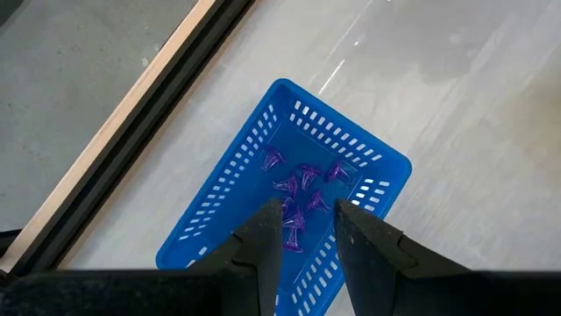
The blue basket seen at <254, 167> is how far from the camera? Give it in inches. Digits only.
9
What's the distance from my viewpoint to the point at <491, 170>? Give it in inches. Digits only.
10
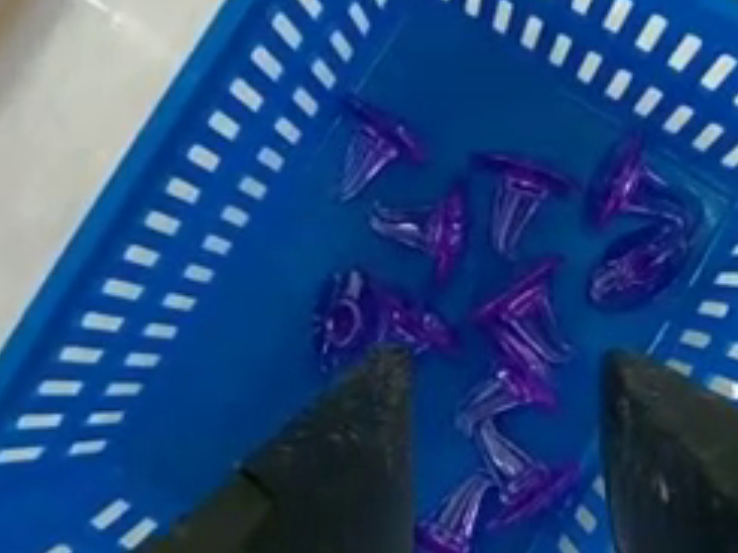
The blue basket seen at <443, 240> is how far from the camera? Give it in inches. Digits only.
8
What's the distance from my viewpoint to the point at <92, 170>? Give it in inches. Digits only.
9
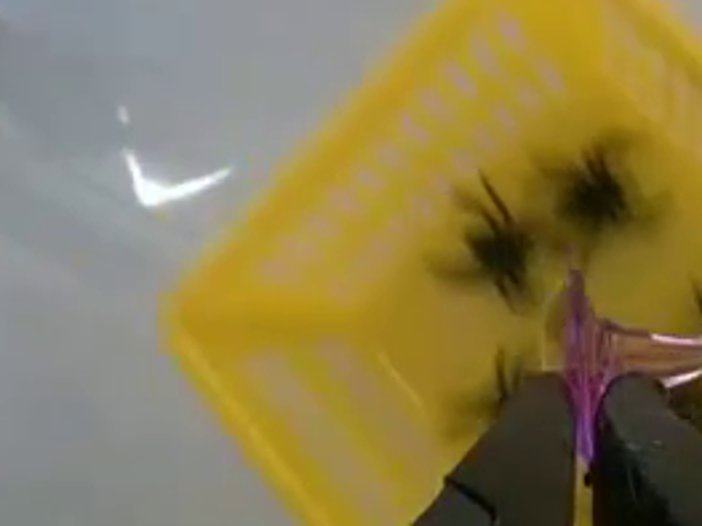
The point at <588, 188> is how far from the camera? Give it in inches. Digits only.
8
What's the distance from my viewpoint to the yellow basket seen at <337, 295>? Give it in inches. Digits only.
8
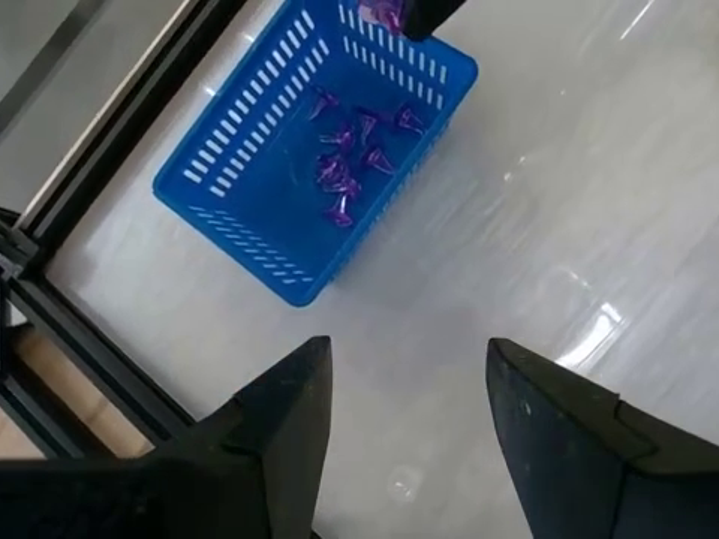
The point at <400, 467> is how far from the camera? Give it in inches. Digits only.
11
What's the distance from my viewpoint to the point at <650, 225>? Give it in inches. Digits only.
11
